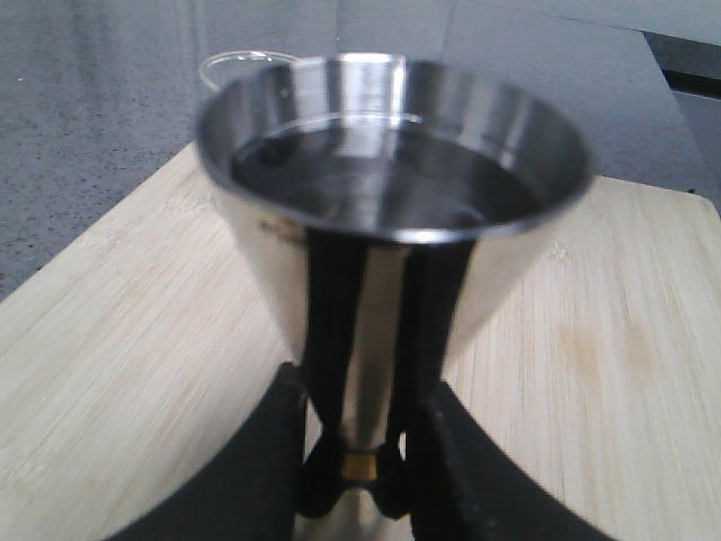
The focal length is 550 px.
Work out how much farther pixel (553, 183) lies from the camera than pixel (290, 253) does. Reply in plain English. The front-to-back separation from pixel (290, 253) back to pixel (553, 183) is 2.6 cm.
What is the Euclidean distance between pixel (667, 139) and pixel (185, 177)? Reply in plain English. Measured point to point, pixel (667, 139) and pixel (185, 177) are 36.0 cm apart.
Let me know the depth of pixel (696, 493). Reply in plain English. Pixel (696, 493) appears at a camera distance of 17.2 cm.
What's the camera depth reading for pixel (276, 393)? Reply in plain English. From where the picture was taken, pixel (276, 393) is about 10.1 cm away.
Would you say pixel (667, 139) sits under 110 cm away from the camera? Yes
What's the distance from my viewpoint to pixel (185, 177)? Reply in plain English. Relative to the camera, pixel (185, 177) sits at a depth of 27.9 cm.
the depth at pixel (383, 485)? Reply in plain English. Looking through the camera, pixel (383, 485) is about 11.0 cm away.
